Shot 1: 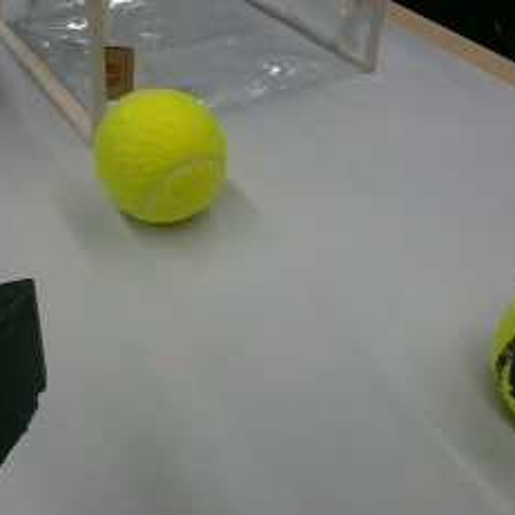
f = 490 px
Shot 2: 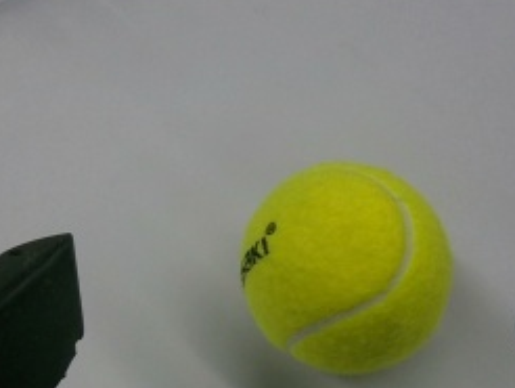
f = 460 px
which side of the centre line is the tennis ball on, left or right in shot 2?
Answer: Right.
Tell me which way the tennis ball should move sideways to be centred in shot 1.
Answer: Right.
